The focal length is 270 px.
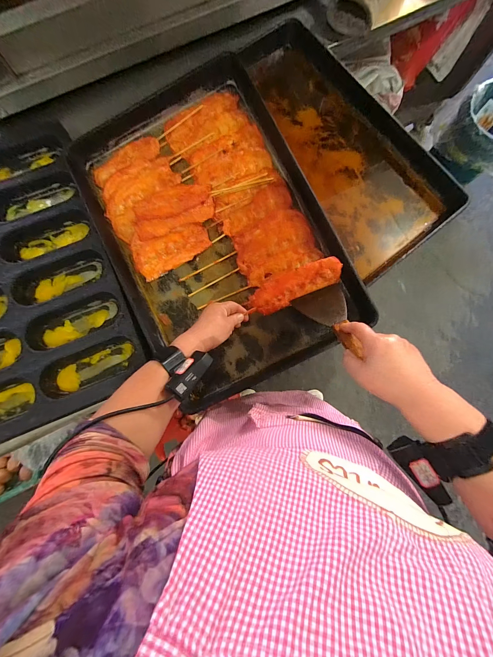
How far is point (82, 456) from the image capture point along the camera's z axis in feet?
0.91

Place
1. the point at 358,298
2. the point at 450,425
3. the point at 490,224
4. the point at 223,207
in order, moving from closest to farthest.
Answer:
1. the point at 450,425
2. the point at 358,298
3. the point at 223,207
4. the point at 490,224

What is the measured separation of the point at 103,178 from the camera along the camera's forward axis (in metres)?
0.59

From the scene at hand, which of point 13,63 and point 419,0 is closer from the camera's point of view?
point 13,63

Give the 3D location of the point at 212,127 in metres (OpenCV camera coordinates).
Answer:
(-0.071, -0.421, 0.570)

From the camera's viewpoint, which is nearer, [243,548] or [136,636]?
[136,636]

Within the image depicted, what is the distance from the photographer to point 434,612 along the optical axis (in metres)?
0.16

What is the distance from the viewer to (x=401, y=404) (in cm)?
31.3

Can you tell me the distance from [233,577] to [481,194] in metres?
1.94

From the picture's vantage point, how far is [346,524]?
19.5cm

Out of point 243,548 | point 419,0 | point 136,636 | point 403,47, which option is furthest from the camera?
point 403,47

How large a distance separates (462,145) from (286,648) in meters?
1.72

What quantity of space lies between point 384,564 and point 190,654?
12.8 centimetres

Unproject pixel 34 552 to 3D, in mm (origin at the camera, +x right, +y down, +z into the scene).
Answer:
(-135, 143, 174)

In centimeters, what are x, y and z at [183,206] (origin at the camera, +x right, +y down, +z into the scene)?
(-12.4, -24.1, 53.8)

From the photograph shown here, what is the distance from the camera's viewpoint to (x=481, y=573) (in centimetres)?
18.4

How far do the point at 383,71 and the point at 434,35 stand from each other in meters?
0.37

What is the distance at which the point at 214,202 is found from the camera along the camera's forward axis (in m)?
0.56

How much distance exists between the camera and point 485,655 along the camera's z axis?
14.5 centimetres

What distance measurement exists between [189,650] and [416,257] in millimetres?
1606

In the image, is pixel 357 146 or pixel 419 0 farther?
pixel 419 0

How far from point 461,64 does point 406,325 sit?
1199 millimetres

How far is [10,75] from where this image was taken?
61.3 cm
